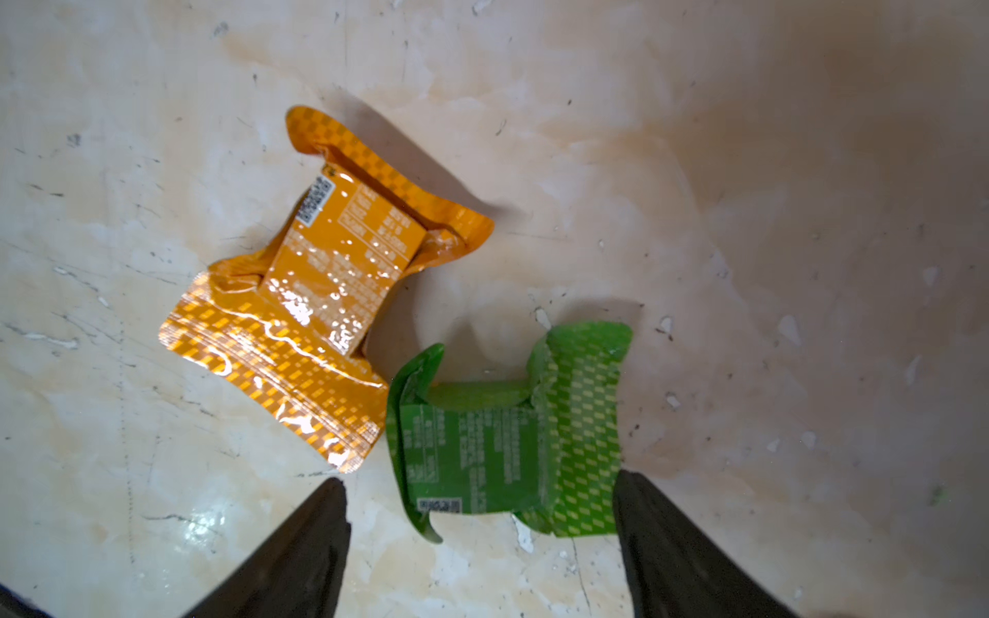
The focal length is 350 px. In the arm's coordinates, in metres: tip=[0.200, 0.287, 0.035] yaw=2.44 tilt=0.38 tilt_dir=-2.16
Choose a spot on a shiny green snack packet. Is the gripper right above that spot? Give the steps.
Shiny green snack packet: pixel (507, 438)
Going straight down, the gripper lands at: (485, 484)
Gap right in the picture ≈ 0.006 m
Gap up in the picture ≈ 0.013 m
Picture right, in the arm's axes = (cos(yaw), sin(yaw)) = (cos(2.44), sin(2.44)) = (-0.764, 0.645)
Picture up, in the arm's axes = (-sin(yaw), cos(yaw)) = (-0.645, -0.764)
Move = gap right × picture right + gap up × picture up = 0.006 × (-0.764, 0.645) + 0.013 × (-0.645, -0.764) = (-0.013, -0.006) m
Target = tip + move = (0.200, 0.287) + (-0.013, -0.006) = (0.187, 0.281) m
Distance to move = √((-0.013)² + (-0.006)²) = 0.014 m
Lined up (within 0.02 m)? 0.014 < 0.02, so yes
